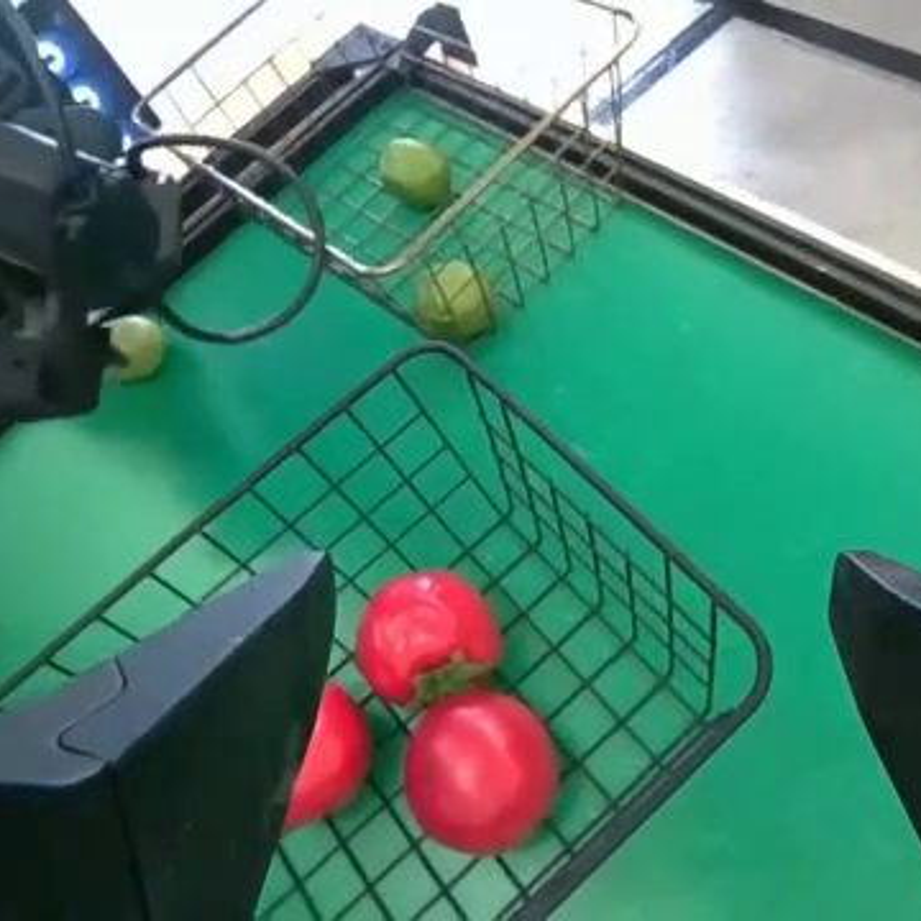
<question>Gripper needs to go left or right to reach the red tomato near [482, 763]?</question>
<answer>left</answer>
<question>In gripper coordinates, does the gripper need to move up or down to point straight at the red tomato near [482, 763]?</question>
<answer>down</answer>
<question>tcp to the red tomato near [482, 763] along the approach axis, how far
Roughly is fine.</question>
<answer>192 mm</answer>
